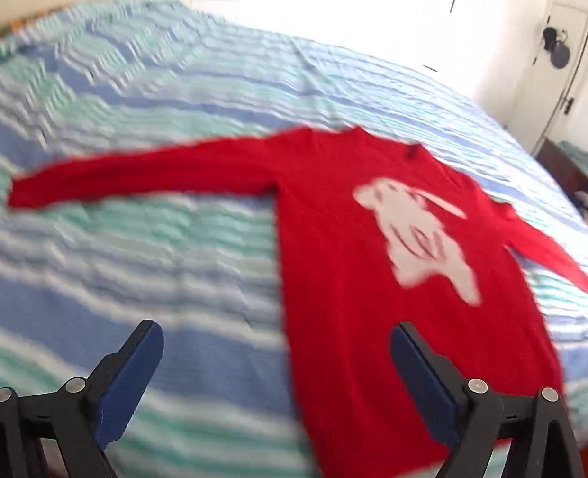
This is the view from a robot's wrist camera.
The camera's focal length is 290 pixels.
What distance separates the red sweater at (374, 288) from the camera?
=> about 9.8in
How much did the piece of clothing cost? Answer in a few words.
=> Can't tell from the photo.
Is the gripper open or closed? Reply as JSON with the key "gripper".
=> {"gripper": "open"}
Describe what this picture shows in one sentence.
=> A red long-sleeved top with a white design on the front is spread out on a blue, green and white striped bed cover, with an open two-fingered gripper in the foreground.
